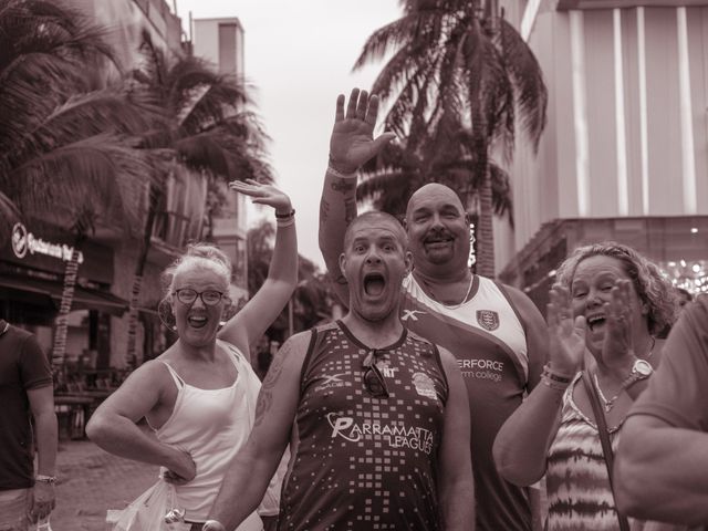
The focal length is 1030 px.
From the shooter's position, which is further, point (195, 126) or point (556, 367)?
point (195, 126)

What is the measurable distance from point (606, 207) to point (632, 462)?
1179 inches

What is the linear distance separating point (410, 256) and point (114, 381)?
2638 cm

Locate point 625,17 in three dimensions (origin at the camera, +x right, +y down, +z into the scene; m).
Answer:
(8.16, -7.46, 30.91)

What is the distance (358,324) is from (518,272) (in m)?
44.1

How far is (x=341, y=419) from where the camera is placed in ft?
10.1

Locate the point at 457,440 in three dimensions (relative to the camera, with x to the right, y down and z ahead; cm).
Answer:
(33, 55, 325)

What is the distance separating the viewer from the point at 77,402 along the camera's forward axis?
19.4 metres

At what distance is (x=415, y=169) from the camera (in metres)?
41.8

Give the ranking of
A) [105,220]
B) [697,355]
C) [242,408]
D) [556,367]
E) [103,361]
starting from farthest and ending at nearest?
[103,361]
[105,220]
[242,408]
[556,367]
[697,355]

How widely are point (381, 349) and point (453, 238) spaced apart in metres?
1.01

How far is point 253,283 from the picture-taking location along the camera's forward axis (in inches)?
2815

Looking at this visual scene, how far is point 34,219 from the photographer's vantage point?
21.6m

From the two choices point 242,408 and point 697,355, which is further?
point 242,408

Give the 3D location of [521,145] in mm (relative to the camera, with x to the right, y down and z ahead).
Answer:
(6552, -4692, 40219)

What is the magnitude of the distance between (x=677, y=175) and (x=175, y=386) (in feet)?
93.5

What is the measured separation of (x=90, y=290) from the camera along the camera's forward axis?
2797 centimetres

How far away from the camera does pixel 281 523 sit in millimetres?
3180

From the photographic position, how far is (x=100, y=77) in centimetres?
2277

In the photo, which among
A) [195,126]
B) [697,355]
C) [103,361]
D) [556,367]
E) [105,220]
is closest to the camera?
[697,355]

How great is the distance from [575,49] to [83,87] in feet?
53.8

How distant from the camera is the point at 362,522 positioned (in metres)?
3.00

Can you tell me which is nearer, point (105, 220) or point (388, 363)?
point (388, 363)
